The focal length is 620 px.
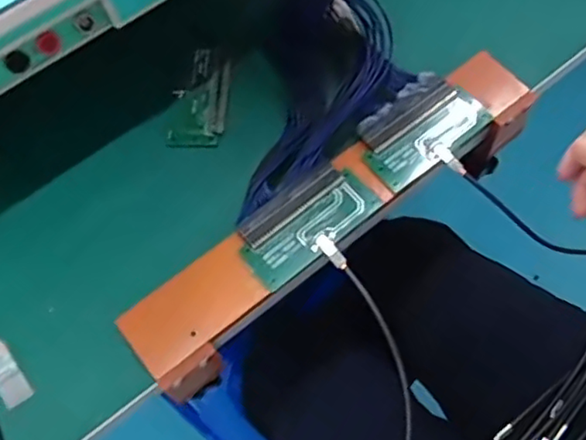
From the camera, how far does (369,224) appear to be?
425 millimetres

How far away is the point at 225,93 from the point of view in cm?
47.7

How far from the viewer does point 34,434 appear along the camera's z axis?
1.309ft

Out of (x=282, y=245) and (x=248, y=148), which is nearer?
(x=282, y=245)

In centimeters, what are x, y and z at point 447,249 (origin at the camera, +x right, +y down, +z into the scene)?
(15.3, 2.9, 60.7)

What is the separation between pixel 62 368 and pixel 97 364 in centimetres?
2.2

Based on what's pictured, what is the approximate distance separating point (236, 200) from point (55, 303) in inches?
5.53

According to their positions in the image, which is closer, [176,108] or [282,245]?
[282,245]

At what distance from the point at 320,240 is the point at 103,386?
17.3cm

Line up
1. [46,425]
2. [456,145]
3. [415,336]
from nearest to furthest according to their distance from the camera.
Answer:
[46,425] < [456,145] < [415,336]

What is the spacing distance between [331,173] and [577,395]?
274 millimetres

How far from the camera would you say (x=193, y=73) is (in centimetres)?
49.4

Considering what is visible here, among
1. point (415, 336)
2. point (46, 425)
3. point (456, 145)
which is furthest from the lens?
point (415, 336)

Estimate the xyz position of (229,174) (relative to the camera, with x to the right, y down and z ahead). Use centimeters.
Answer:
(-4.6, -3.3, 45.6)

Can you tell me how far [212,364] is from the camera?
1.316 ft

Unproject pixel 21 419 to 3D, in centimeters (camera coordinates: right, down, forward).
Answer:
(-17.2, 12.6, 40.1)

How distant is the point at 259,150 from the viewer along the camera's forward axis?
0.461 metres

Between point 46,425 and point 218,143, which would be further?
point 218,143

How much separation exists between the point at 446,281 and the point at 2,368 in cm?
47.4

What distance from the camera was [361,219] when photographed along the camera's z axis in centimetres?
42.3

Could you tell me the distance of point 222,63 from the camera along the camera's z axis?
0.482m

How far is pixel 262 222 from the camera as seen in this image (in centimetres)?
42.3

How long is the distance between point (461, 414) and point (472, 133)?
26.9 centimetres
